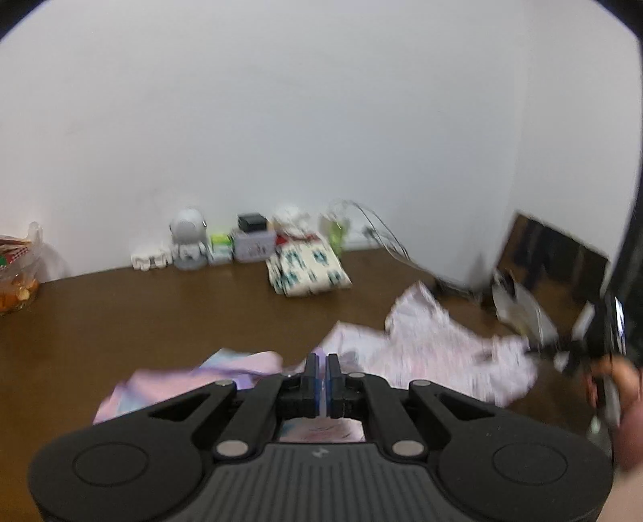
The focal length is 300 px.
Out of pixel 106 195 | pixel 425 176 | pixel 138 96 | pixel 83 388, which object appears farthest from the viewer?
pixel 425 176

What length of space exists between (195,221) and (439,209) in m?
0.791

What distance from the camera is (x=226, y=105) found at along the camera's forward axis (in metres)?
0.557

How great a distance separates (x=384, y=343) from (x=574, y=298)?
0.713 meters

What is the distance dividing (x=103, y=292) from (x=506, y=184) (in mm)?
1464

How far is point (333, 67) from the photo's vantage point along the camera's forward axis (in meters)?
0.599

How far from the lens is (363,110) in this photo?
693 millimetres

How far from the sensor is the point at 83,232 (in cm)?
53.7

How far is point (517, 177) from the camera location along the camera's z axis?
106.9 cm

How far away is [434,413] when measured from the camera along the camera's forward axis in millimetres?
74

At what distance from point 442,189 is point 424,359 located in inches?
28.67

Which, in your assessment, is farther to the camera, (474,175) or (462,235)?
(462,235)

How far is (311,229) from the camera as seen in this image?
2.484 feet

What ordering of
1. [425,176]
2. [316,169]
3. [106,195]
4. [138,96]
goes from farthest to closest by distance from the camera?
1. [425,176]
2. [316,169]
3. [106,195]
4. [138,96]

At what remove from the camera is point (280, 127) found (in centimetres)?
63.8

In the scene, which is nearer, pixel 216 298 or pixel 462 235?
pixel 216 298

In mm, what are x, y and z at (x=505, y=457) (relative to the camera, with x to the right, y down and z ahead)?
(40, 37, 51)

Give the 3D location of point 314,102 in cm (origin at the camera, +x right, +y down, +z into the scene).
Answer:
(-2.3, -46.2, 63.4)

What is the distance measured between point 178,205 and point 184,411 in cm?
66.8

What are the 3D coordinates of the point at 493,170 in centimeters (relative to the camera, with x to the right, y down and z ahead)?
(68.6, -48.7, 101.2)

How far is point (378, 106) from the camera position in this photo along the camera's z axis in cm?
70.2

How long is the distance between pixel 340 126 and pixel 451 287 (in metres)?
0.487

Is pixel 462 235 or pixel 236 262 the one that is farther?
pixel 462 235
